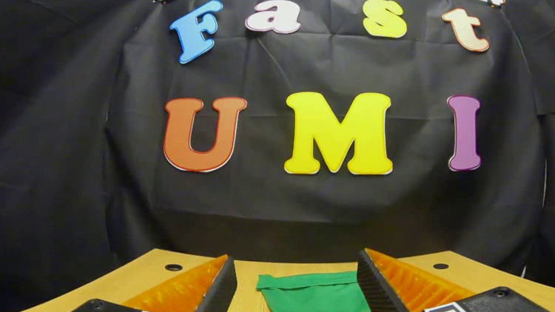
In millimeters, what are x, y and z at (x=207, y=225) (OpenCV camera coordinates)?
(-241, 271, 756)

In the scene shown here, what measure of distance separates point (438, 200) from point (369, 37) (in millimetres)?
778

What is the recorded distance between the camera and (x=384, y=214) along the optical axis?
76.0 cm

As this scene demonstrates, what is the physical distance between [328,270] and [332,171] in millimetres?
379

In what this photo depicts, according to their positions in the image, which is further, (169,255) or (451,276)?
(169,255)

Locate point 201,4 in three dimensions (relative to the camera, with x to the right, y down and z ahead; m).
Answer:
(-0.368, -0.804, 0.862)

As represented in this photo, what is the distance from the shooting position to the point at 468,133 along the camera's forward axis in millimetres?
700

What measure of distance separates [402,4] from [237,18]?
2.577 feet

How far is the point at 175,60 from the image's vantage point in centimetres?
84.5

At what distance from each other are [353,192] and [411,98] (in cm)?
46.7

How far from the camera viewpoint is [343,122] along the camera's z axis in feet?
2.548

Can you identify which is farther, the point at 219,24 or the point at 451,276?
the point at 219,24

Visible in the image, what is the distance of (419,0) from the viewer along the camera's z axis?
0.786 metres

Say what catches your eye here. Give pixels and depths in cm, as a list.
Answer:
- green shirt (314, 298): 49.1 cm

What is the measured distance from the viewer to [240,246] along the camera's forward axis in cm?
74.9

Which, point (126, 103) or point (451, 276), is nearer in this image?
point (451, 276)

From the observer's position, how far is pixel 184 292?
0.087 meters

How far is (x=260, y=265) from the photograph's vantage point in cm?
71.7
